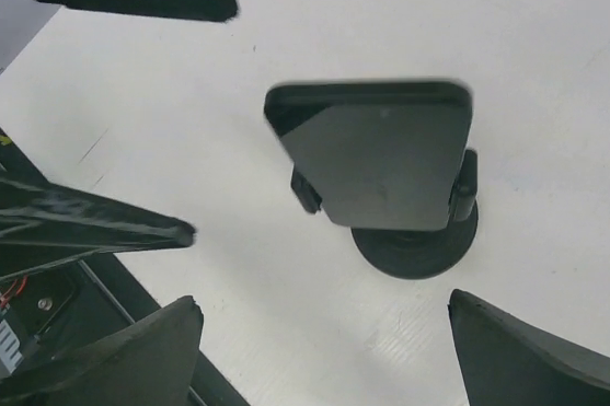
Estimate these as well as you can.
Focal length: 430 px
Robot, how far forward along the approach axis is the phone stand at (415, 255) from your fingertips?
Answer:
5.9 inches.
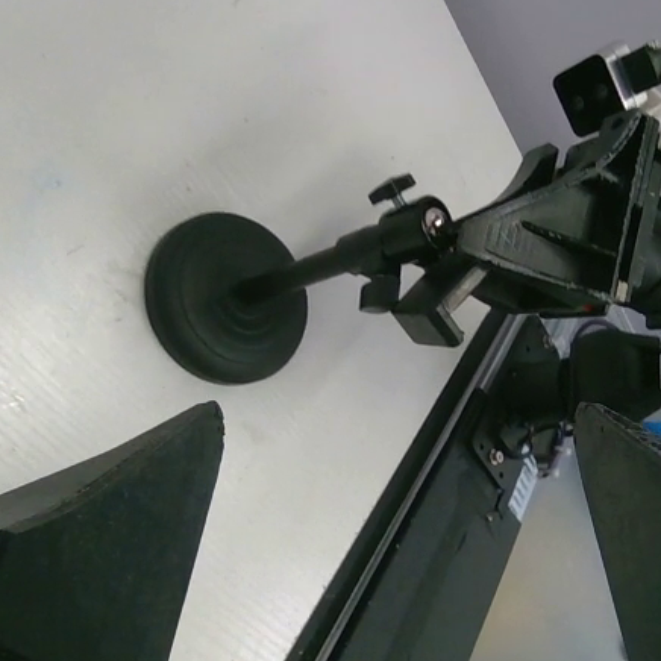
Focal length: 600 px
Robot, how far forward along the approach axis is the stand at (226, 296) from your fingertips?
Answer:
7.0 inches.
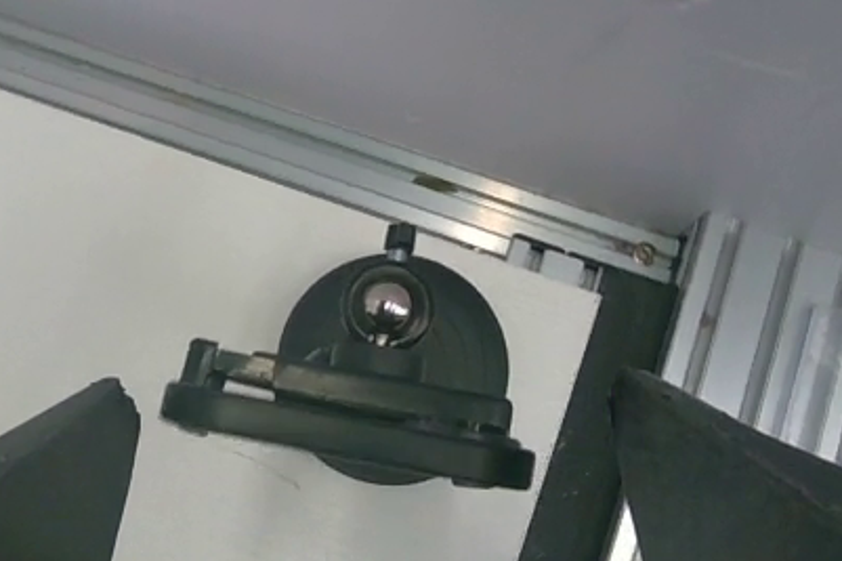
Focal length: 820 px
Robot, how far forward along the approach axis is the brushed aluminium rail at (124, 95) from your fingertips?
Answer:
11.6 inches.
